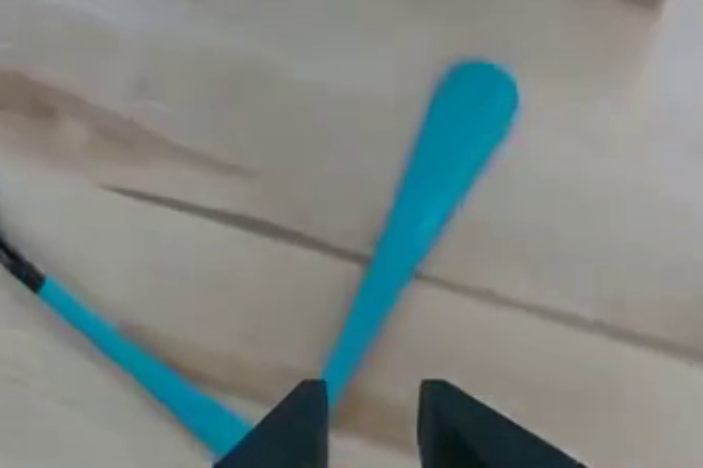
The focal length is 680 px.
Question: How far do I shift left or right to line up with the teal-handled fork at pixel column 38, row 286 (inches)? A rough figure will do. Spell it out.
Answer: Left: four inches.

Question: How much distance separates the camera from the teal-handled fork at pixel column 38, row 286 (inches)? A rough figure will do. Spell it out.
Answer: Seven inches.

